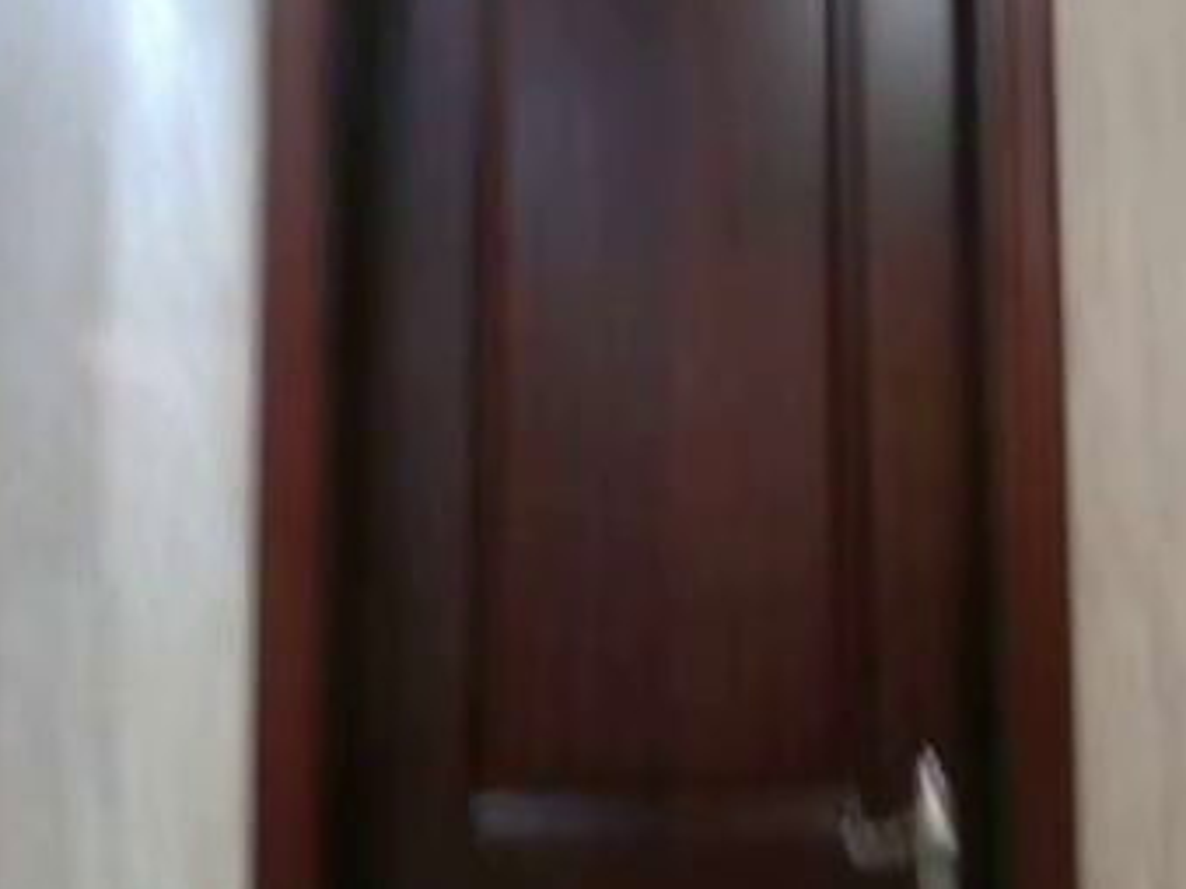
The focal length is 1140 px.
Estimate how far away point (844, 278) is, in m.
1.21
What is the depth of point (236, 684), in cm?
110.5
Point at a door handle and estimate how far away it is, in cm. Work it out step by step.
Position in the image: (914, 841)
Endpoints: (857, 865), (958, 857)
Size in the image = √((958 − 857)² + (865 − 857)²) = 101 px
True size ≈ 10.2 cm
Distance = focal length × true size / size in the image = 1140 × 10.2 / 101 = 115.1 cm
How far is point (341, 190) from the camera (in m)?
1.15
